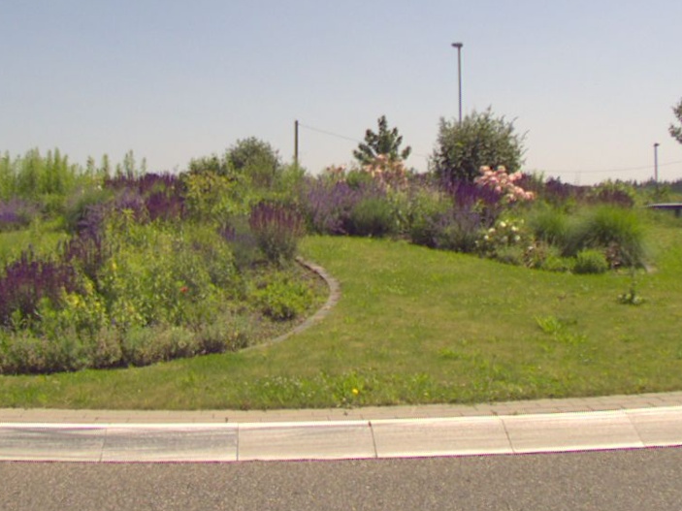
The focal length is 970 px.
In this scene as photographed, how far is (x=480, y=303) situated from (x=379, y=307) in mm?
978

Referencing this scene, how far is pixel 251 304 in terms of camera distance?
30.4ft

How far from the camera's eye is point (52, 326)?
7.72 meters

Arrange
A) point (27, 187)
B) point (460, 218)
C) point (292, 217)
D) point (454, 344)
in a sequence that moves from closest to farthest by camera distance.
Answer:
point (454, 344)
point (292, 217)
point (460, 218)
point (27, 187)

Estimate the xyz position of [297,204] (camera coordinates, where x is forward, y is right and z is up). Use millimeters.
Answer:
(13524, -624, 695)

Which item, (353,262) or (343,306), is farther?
(353,262)

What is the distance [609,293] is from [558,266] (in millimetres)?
1393

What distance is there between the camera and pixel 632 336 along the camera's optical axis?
8.30 meters

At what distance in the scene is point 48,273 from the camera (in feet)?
26.4

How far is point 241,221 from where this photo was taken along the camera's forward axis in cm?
1200

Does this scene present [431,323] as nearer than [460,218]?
Yes

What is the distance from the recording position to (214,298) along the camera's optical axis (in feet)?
28.3

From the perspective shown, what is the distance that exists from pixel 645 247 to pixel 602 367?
197 inches

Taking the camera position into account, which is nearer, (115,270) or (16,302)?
(16,302)

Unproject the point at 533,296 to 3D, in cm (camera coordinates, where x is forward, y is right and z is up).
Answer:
(991, 187, -38)

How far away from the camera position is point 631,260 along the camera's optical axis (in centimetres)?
1173

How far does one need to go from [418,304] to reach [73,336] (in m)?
3.53

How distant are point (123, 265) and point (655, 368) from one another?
178 inches

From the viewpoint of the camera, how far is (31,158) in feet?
60.5

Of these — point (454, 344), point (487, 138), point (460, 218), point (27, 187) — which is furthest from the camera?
point (27, 187)

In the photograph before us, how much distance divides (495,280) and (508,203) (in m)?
2.23

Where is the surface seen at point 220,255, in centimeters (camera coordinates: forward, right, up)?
(983, -123, 0)

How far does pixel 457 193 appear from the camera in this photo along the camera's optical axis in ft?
46.5
